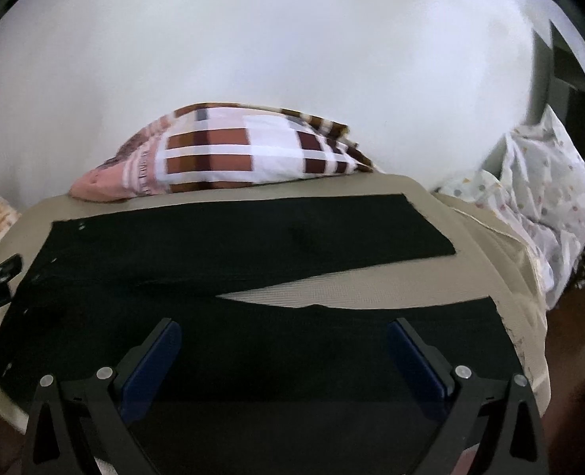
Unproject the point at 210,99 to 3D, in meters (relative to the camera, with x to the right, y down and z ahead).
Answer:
(-0.206, -0.360, 0.532)

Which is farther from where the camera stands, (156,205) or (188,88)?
(188,88)

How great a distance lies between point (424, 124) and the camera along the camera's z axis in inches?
24.77

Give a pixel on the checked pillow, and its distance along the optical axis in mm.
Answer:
(222,155), 439 mm

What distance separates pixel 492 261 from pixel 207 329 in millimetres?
533

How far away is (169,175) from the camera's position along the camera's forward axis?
16.59 inches

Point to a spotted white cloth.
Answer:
[543,218]

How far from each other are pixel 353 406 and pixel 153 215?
0.424m

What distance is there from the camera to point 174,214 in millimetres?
397

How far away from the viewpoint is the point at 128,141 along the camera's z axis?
54.3 centimetres

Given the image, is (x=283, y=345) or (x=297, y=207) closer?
(x=283, y=345)

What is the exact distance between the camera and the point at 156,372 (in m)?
0.076

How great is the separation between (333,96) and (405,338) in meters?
0.639

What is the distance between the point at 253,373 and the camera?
0.202 m

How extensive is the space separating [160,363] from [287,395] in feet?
0.489

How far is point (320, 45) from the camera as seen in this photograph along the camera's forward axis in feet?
1.572

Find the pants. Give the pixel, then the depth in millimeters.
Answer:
(226, 282), 292 millimeters

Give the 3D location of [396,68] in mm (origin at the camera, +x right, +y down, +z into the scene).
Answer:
(297, -482, 522)

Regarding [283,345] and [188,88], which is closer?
[283,345]

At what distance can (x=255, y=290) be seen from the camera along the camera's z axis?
0.950 feet
